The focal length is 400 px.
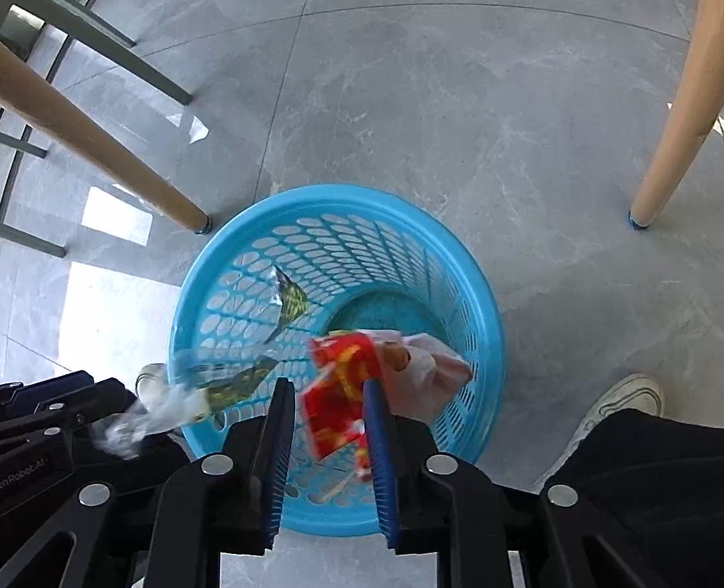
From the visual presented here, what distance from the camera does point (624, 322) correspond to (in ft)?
1.538

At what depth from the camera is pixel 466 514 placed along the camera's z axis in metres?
0.064

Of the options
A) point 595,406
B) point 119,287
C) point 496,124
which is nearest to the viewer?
point 595,406

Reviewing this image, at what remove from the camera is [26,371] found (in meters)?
0.753

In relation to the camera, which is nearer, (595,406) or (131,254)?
(595,406)

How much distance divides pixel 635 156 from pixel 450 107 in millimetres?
306

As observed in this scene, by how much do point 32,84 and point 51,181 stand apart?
0.782m

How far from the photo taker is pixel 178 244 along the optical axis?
66.4 cm

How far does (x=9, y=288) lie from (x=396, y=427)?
1235 millimetres

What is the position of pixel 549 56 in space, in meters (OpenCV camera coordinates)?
(0.326, -0.396, 0.541)

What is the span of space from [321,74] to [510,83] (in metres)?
0.327

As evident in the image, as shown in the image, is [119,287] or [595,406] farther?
[119,287]

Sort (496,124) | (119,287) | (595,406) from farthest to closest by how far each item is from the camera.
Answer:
(119,287)
(496,124)
(595,406)

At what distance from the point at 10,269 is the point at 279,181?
2.967ft

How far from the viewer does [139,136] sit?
2.443 ft

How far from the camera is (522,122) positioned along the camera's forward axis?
54.2 centimetres

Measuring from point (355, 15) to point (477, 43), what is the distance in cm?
24.6

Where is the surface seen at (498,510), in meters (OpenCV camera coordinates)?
(0.026, 0.040, 0.065)

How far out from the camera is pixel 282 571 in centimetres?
52.8

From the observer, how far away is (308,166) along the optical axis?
2.030 ft

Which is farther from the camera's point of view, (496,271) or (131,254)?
(131,254)

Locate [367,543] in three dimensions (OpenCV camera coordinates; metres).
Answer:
(0.015, 0.363, 0.507)

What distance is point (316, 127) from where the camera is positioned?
62.6cm
